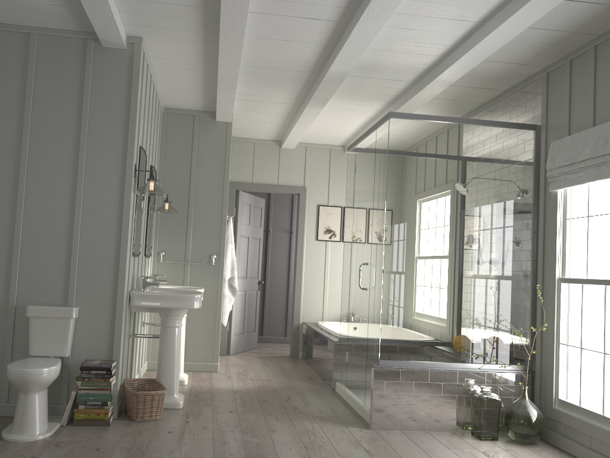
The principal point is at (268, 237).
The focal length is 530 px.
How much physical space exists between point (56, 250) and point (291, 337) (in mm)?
3668

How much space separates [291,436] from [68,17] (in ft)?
10.7

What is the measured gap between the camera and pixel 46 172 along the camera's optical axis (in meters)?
3.78

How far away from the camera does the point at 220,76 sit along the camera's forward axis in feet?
14.2

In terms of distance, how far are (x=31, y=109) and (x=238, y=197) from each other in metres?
3.28

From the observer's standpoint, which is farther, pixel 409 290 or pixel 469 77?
pixel 469 77

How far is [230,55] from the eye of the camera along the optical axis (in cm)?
390

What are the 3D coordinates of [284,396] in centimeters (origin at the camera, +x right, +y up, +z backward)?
(14, -141, -467)

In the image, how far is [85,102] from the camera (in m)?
3.83

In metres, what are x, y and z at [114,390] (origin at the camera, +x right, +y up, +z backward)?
(-1.09, -1.09, -3.75)

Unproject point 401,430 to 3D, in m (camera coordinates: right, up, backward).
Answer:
(0.97, -1.41, -3.84)

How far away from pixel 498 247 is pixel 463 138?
2.89 ft

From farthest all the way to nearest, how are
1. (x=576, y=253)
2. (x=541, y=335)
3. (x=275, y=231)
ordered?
(x=275, y=231) → (x=541, y=335) → (x=576, y=253)

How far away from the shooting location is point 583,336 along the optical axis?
3.51 meters

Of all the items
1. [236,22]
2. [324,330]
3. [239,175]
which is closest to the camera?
[236,22]

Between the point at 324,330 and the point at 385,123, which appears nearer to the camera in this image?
the point at 385,123

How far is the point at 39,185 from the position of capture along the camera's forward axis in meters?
3.77

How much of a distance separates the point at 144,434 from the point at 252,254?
154 inches

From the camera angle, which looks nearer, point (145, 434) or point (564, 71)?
point (145, 434)

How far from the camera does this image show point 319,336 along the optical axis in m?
5.74

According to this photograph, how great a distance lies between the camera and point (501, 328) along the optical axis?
4.01 m

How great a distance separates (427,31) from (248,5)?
4.15 feet

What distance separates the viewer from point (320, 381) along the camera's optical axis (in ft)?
17.7
